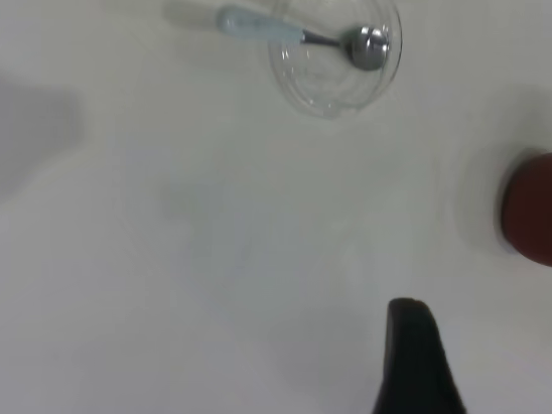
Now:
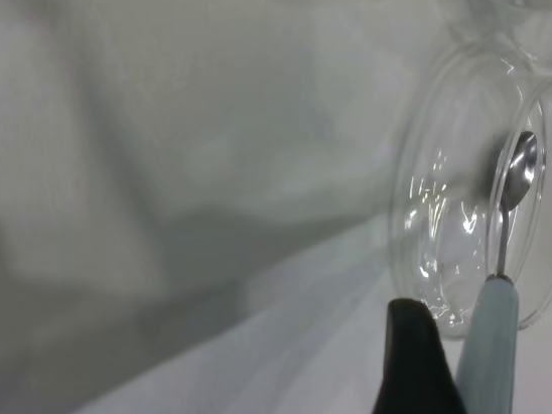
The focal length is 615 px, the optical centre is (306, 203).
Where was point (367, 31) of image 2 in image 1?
out of view
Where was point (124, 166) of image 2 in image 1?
out of view
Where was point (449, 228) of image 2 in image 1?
[318, 67]
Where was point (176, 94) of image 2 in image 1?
out of view
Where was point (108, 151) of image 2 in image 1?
out of view
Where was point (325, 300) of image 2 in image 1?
[227, 49]
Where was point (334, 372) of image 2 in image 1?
[226, 92]
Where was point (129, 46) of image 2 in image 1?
out of view
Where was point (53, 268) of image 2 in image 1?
out of view
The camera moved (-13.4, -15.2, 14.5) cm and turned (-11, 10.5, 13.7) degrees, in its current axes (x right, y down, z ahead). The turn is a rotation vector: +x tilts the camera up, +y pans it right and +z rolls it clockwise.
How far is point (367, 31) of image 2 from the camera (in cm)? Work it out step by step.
Same point in image 1: out of view, so can't triangulate
Depth ≈ 15.1 cm
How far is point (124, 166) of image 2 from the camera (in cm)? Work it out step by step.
Same point in image 1: out of view, so can't triangulate
Depth ≈ 10.5 cm
